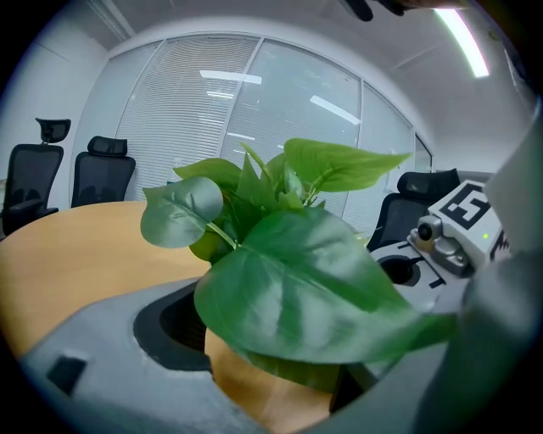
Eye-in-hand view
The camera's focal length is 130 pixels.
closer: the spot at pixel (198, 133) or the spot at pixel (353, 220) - The spot at pixel (198, 133).
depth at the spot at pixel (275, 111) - 0.80 m.
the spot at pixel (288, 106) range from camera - 0.81 m.
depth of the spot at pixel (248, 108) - 0.77 m.
